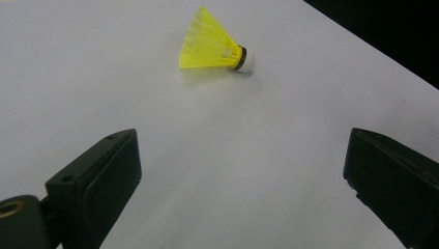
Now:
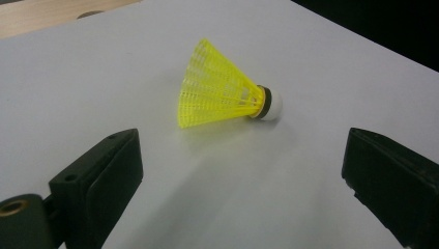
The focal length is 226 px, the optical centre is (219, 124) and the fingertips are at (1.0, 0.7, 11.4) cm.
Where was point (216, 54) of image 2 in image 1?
[210, 18]
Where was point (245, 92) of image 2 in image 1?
[229, 48]
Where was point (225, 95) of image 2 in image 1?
[213, 48]
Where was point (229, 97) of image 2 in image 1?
[217, 51]
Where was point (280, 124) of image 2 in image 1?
[253, 76]
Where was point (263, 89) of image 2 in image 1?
[241, 48]
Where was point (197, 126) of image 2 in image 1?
[192, 70]
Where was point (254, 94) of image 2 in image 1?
[234, 51]
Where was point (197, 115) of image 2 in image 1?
[193, 62]
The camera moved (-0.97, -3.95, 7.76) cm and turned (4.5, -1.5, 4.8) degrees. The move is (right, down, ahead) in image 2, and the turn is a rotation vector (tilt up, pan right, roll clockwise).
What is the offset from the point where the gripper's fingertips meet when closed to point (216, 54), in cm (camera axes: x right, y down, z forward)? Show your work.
Match in image 1: (210, 18)
Lens distortion: small, but the parallax is too slight for a reliable depth
Depth by eye ≈ 15.0 cm
Right of the camera = (x − centre x) × depth ÷ focal length = (216 − 219) × 15.0 ÷ 226 = -0.2 cm
Down from the camera = (y − centre y) × depth ÷ focal length = (54 − 124) × 15.0 ÷ 226 = -4.6 cm
From the fingertips = (right, down, depth) − fingertips = (-0.2, -4.6, 15.0) − (1.0, 0.7, 11.4) = (-1.2, -5.3, 3.6) cm
Is that point where the fingertips would close? no
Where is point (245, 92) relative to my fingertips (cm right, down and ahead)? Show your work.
Match in image 1: (229, 48)
Lens distortion: small
Without the rotation = (229, 48) rotated by (-4.5, 1.5, -4.8) degrees = (229, 66)
Shift in y = 66 − 92 = -26 px
Pixels from centre = 66 − 124 = -58 px
Depth = (focal length × move down − pixels from centre × move ahead) ÷ shift = (226 × (-3.95) − (-58) × 7.76) ÷ (-26) = (-892.7 − (-450.08)) ÷ (-26) = -442.62 ÷ (-26) = 17.0 cm
Right of the camera = (x − centre x) × depth ÷ focal length = (245 − 219) × 17.0 ÷ 226 = 2.0 cm
Down from the camera = (y − centre y) × depth ÷ focal length = (92 − 124) × 17.0 ÷ 226 = -2.4 cm
From the fingertips = (right, down, depth) − fingertips = (2.0, -2.4, 17.0) − (1.0, 0.7, 11.4) = (1.0, -3.1, 5.6) cm
Is that point where the fingertips would close? no
